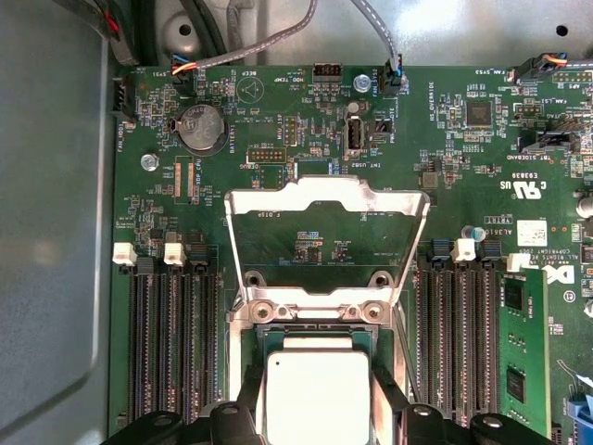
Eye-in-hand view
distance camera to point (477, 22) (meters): 0.18
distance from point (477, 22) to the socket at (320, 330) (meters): 0.17
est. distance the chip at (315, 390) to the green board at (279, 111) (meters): 0.12
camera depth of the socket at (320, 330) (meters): 0.15
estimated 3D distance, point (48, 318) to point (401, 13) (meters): 0.20
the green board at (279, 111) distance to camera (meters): 0.16
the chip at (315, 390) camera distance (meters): 0.15
